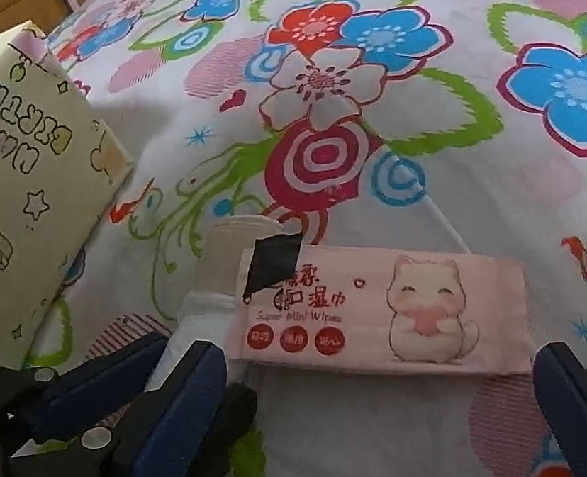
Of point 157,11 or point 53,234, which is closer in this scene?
point 53,234

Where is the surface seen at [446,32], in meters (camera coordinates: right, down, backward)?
(0.080, -0.114, -0.211)

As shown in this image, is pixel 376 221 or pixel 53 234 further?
pixel 53 234

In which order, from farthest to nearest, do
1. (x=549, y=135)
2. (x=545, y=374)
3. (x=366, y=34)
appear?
(x=366, y=34), (x=549, y=135), (x=545, y=374)

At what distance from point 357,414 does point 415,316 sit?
0.03m

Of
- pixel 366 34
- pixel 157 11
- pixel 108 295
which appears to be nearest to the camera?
pixel 108 295

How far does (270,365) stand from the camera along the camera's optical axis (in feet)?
0.42

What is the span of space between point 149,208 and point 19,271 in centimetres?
6.9

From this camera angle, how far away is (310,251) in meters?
0.14

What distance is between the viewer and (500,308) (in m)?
0.12

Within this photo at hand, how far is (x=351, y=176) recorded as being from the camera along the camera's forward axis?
0.564ft

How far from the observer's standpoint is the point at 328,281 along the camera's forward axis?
13.3 centimetres

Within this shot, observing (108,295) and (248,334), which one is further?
(108,295)

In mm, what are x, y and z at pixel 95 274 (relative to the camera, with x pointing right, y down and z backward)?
(-93, 17, -188)

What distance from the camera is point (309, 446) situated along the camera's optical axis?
0.12 metres

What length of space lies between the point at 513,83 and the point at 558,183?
0.06 meters

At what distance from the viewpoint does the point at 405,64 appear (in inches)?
8.04

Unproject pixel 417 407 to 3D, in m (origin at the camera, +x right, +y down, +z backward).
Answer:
(0.034, 0.050, -0.117)

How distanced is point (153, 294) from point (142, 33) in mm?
271

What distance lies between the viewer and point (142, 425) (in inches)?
3.20

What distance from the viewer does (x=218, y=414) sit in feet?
0.38

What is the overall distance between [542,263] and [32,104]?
0.680ft

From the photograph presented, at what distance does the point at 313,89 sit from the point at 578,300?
0.514 feet
